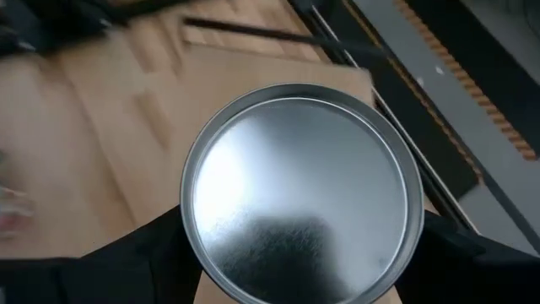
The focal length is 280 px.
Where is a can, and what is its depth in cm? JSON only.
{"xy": [301, 192], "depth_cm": 7.9}
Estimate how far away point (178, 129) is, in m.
0.246
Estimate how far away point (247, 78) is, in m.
0.275
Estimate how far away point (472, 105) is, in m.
1.597
